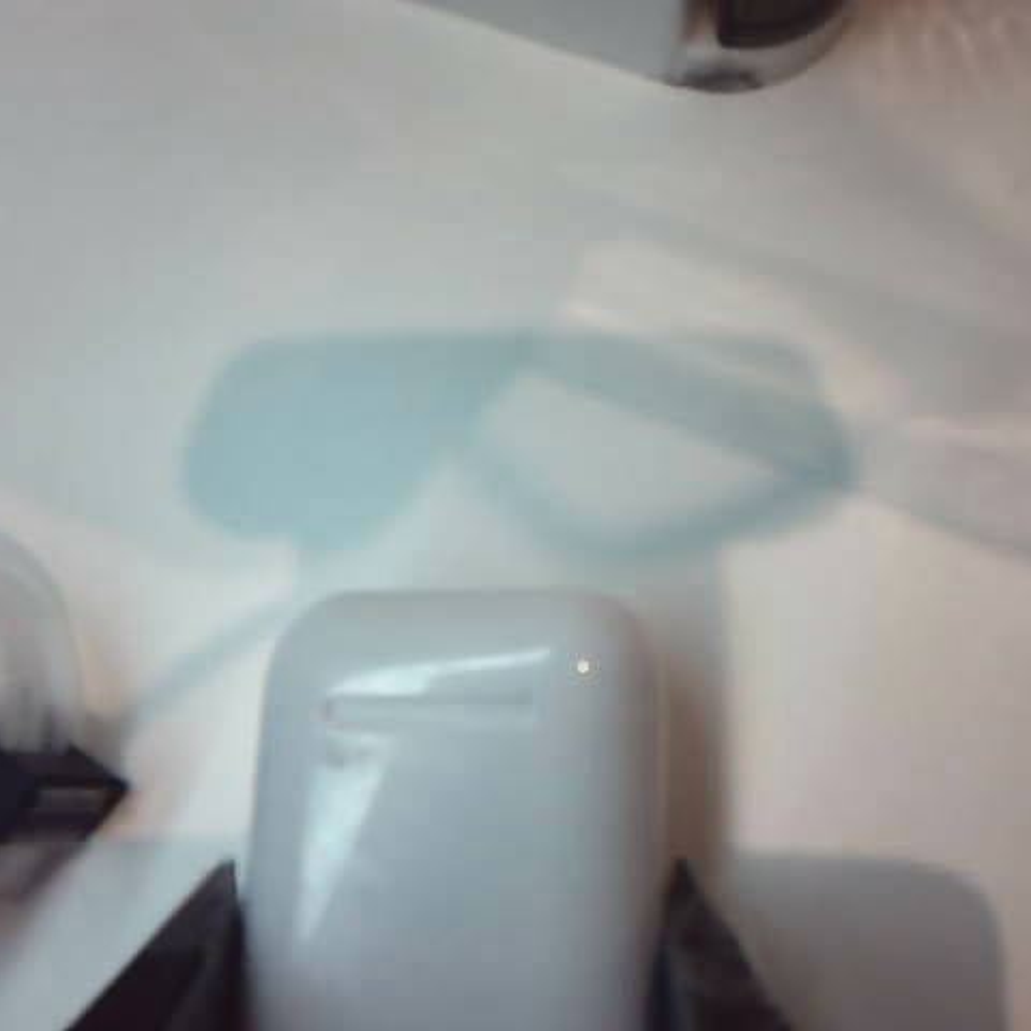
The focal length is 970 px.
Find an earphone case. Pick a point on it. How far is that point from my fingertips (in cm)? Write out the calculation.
Where the fingertips would meet: at (455, 909), depth ≈ 9.5 cm
Earphone case: at (452, 808), depth ≈ 9.1 cm
Ahead = object depth - fingertip depth = 9.1 - 9.5 = -0.4 cm
Right of the fingertips ≈ 0.0 cm
Down from the fingertips ≈ -1.1 cm
Distance = √(ahead² + right² + down²) = √((-0.4)² + 0.0² + (-1.1)²) = 1.2 cm
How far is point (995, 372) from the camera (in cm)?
12.3
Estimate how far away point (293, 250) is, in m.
0.139
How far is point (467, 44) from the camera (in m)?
0.144
